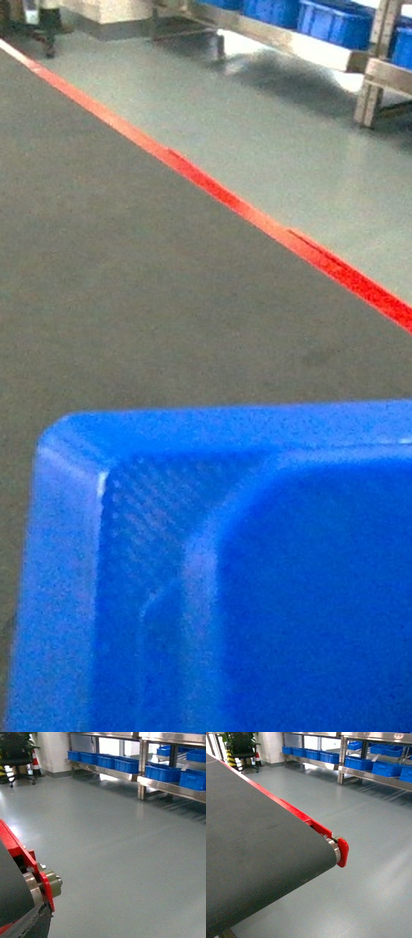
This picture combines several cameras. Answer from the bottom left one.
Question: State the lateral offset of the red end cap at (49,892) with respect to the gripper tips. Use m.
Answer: left 0.167

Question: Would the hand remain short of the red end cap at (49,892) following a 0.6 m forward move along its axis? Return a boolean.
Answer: False

